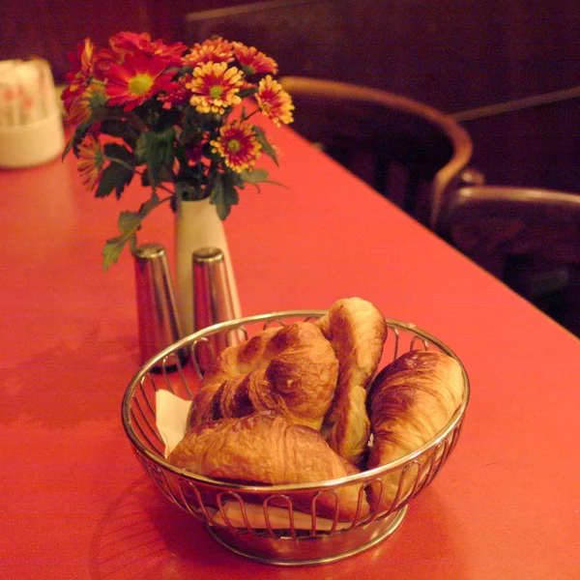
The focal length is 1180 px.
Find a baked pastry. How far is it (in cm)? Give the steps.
Pixel: (270, 459)
Endpoints: (187, 434), (362, 492)
Apparent size = √((362 - 187)² + (492 - 434)²) = 184 px
Physical size ≈ 11.6 cm
Distance = focal length × physical size / apparent size = 1180 × 11.6 / 184 = 74.4 cm
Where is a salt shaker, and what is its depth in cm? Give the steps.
Pixel: (155, 301)
Endpoints: (151, 244), (158, 352)
Apparent size = √((158 - 151)² + (352 - 244)²) = 108 px
Physical size ≈ 9.0 cm
Distance = focal length × physical size / apparent size = 1180 × 9.0 / 108 = 98.3 cm
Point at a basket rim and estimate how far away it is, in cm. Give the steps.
Pixel: (286, 486)
Endpoints: (121, 411), (466, 408)
Apparent size = √((466 - 121)² + (411 - 408)²) = 345 px
Physical size ≈ 22.0 cm
Distance = focal length × physical size / apparent size = 1180 × 22.0 / 345 = 75.2 cm
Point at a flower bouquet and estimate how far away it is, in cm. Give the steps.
Pixel: (171, 123)
Endpoints: (71, 138), (293, 105)
Apparent size = √((293 - 71)² + (138 - 105)²) = 224 px
Physical size ≈ 18.0 cm
Distance = focal length × physical size / apparent size = 1180 × 18.0 / 224 = 94.8 cm
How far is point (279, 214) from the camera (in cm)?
135.0
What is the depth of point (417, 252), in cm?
120.3
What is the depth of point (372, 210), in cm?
133.8
